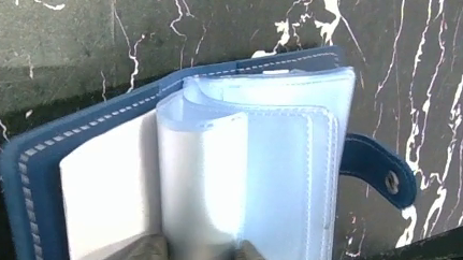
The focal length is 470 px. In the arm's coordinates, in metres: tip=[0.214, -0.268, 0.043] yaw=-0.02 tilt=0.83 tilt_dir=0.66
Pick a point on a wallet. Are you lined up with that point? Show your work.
Wallet: pixel (202, 160)
Going straight down, the gripper lands at: (148, 217)
Error right in the picture ≈ -0.009 m (measured parallel to the ground, though from here the point appears right of the landing spot)
Error up in the picture ≈ 0.035 m
Picture right, in the arm's axes = (cos(yaw), sin(yaw)) = (cos(-0.02), sin(-0.02)) = (1.000, -0.020)
Picture up, in the arm's axes = (-sin(yaw), cos(yaw)) = (0.020, 1.000)
Move = error right × picture right + error up × picture up = -0.009 × (1.000, -0.020) + 0.035 × (0.020, 1.000) = (-0.008, 0.035) m
Goal = tip + move = (0.214, -0.268) + (-0.008, 0.035) = (0.206, -0.233) m
Length of the move = √((-0.008)² + 0.035²) = 0.036 m
Lined up (within 0.02 m)? 0.036 ≥ 0.02, so no
